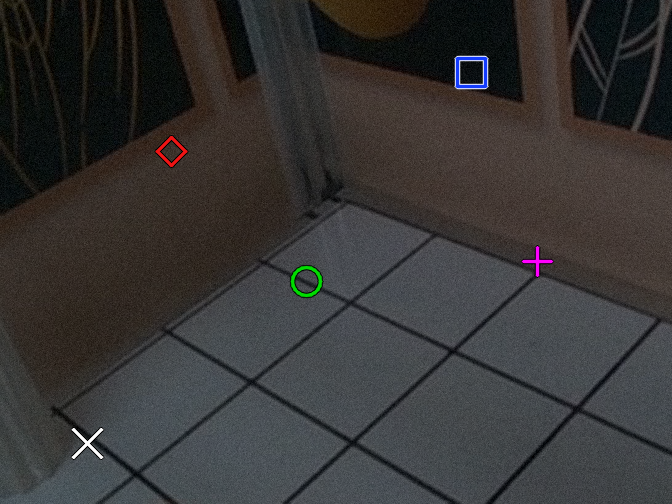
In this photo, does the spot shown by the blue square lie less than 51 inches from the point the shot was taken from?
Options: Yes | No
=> Yes
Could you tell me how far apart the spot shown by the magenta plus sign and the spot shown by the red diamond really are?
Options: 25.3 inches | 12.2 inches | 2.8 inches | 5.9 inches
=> 12.2 inches
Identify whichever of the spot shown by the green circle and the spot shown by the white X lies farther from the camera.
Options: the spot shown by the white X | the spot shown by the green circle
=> the spot shown by the green circle
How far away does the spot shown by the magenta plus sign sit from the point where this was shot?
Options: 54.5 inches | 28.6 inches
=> 28.6 inches
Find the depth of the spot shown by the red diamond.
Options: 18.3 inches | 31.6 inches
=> 31.6 inches
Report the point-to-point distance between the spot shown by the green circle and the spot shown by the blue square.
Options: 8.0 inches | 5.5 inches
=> 8.0 inches
